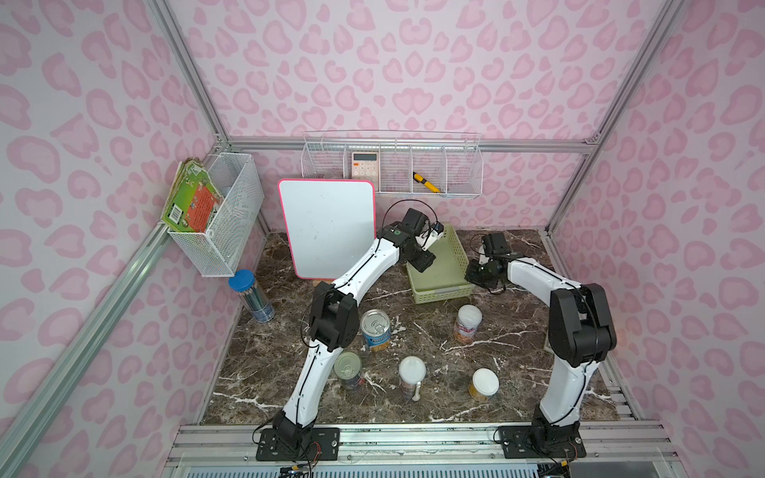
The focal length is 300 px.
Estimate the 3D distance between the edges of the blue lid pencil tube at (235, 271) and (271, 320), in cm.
21.8
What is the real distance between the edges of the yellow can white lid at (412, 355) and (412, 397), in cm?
12.5
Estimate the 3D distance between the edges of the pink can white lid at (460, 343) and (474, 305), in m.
0.13
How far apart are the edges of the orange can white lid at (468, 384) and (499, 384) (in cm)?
8.0
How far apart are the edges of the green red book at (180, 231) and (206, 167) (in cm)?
17.7
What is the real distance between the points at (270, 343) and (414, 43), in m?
0.95
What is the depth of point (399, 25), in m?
0.76
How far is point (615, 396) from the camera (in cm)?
83.8
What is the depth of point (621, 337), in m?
0.91
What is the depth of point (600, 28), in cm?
75.9
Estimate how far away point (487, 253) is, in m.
0.84
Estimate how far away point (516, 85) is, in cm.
85.9
